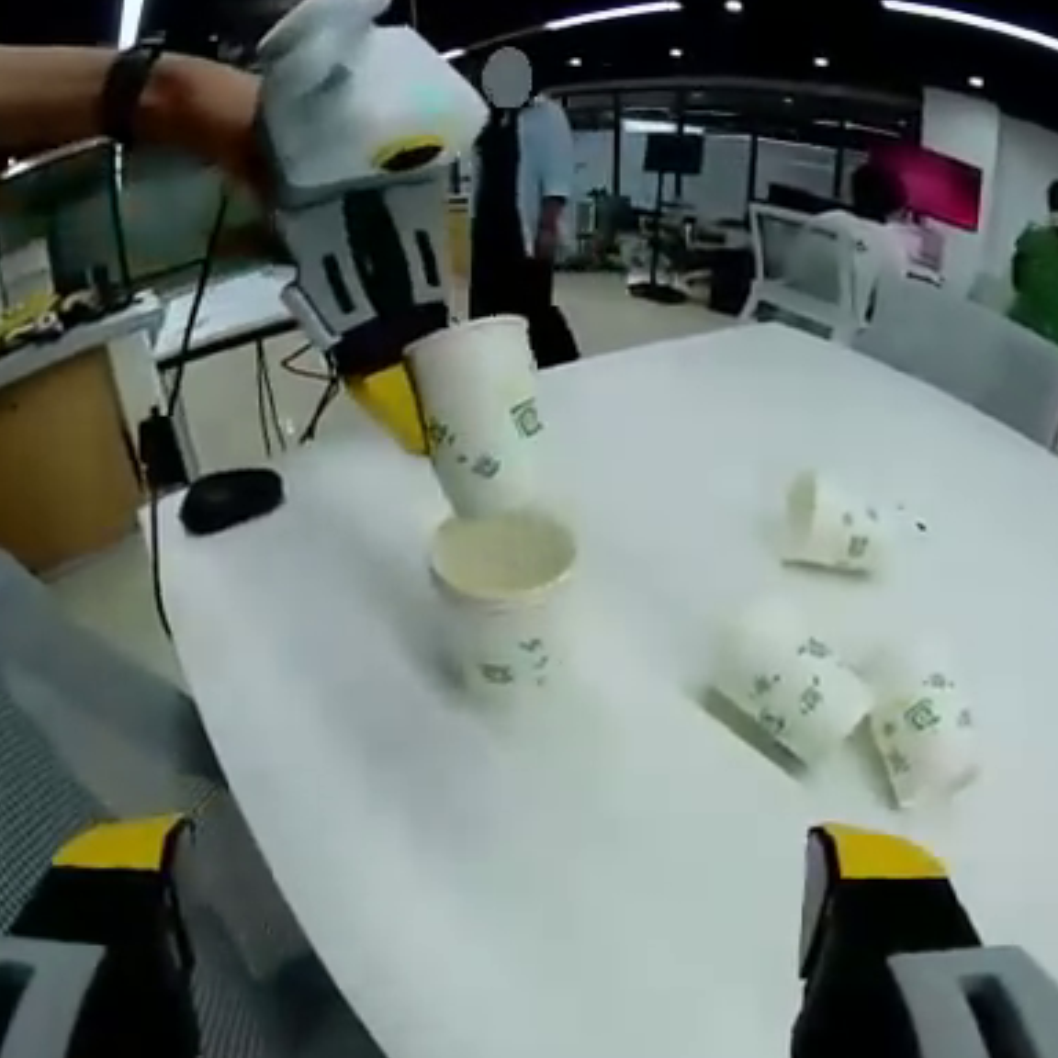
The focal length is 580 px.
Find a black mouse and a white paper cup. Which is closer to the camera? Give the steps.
Black mouse: at (221, 502), depth ≈ 46.5 cm
White paper cup: at (472, 367), depth ≈ 23.7 cm
Depths: 23.7 < 46.5
Answer: white paper cup
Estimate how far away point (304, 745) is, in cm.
29.9
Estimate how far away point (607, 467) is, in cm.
54.1
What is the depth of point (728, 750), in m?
0.291
